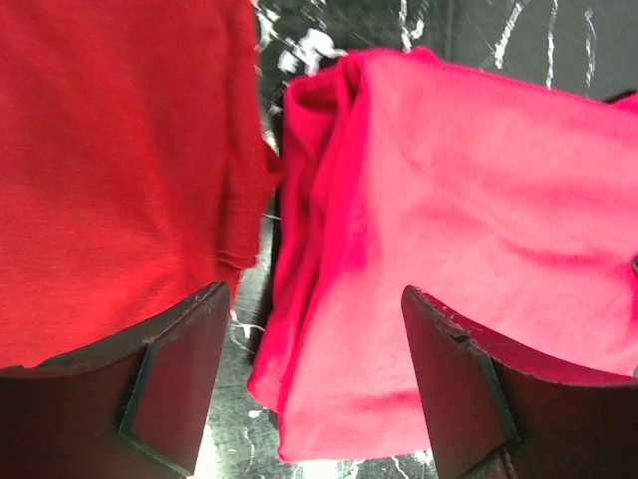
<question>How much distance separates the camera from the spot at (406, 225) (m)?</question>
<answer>0.179</answer>
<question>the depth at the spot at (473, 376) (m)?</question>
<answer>0.082</answer>
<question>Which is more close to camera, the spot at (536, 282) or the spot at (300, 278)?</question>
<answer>spot at (300, 278)</answer>
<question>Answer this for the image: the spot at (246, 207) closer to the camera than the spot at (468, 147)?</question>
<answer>yes</answer>
